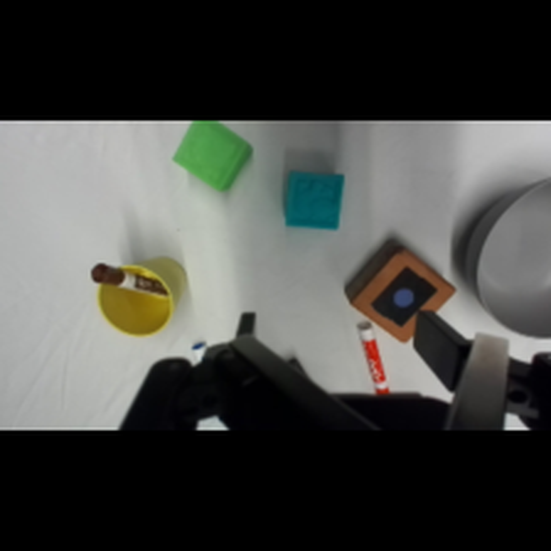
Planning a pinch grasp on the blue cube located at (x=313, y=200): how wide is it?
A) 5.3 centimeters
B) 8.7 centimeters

A)

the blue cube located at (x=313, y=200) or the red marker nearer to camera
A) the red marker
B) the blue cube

B)

